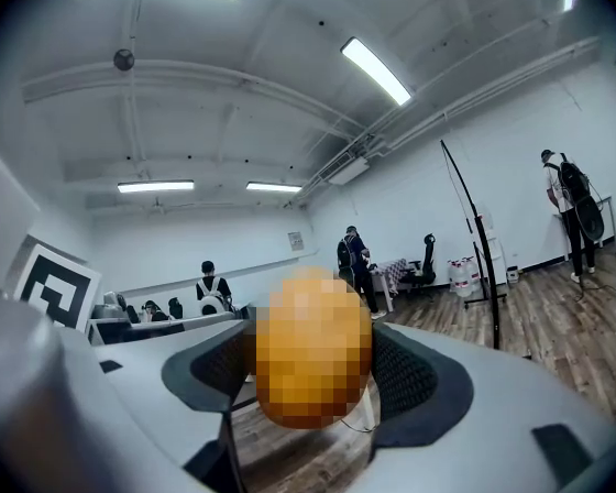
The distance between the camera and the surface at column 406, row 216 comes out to 3.22 m.
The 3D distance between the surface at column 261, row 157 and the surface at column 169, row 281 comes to 3.41 m.
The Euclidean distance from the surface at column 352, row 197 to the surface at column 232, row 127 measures 3.16 m.
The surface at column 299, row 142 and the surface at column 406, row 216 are 2.72 m apart.
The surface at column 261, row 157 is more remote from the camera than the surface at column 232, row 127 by 0.95 m.
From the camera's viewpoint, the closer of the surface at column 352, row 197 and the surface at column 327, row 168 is the surface at column 327, row 168.
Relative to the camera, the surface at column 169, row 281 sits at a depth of 3.18 m.
